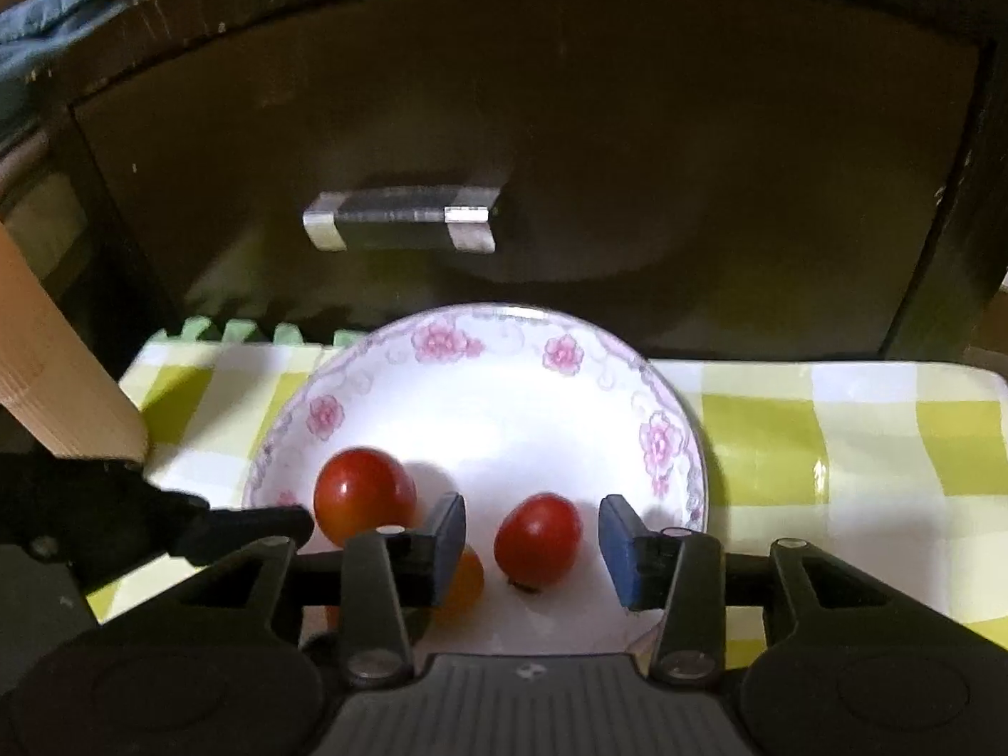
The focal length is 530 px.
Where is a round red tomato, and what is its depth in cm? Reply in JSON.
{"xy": [539, 536], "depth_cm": 17.3}
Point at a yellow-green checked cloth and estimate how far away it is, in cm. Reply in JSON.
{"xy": [915, 472], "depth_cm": 19.3}
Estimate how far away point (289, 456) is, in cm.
22.0
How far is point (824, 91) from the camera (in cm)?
14.3
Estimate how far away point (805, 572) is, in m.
0.08
